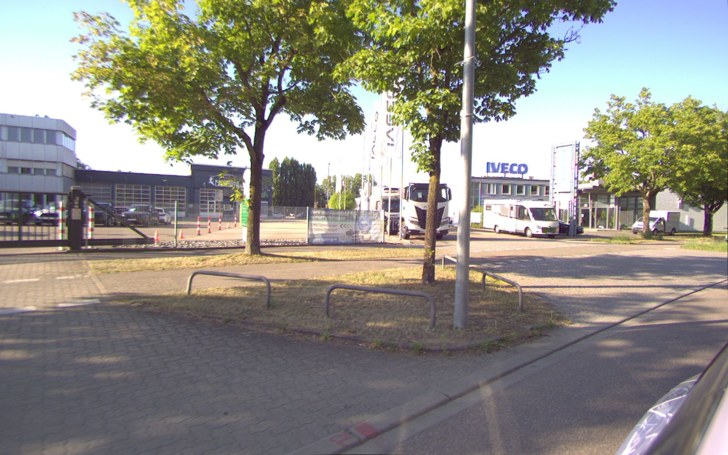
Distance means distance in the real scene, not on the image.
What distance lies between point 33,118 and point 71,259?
48500 mm

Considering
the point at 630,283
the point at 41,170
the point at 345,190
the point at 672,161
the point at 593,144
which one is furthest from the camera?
the point at 41,170

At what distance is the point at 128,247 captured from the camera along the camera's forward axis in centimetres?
1157

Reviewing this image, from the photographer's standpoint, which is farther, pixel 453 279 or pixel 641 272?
pixel 641 272

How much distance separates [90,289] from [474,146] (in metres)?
6.56

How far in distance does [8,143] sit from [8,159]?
1.79 m

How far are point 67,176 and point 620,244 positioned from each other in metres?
59.5

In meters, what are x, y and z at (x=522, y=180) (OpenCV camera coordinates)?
(19.77, -4.96, 45.60)

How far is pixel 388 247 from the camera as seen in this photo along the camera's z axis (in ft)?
50.7

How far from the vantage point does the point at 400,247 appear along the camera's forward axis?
51.5ft

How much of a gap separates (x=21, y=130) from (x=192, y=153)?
49.3 metres

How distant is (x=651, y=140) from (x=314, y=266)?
2627 centimetres

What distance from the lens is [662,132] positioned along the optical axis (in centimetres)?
2719

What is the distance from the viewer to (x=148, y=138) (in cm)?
1024

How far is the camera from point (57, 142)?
149ft

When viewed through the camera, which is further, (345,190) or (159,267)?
(345,190)

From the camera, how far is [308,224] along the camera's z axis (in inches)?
608

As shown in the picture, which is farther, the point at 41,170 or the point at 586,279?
the point at 41,170

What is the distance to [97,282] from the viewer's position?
6984mm

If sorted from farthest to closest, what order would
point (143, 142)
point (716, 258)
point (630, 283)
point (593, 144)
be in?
1. point (593, 144)
2. point (716, 258)
3. point (143, 142)
4. point (630, 283)

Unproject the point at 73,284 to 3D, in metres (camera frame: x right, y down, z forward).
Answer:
(-5.10, 1.05, 6.72)

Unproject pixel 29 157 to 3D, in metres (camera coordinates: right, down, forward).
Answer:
(-38.65, -7.47, 44.14)

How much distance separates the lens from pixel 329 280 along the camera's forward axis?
25.1ft
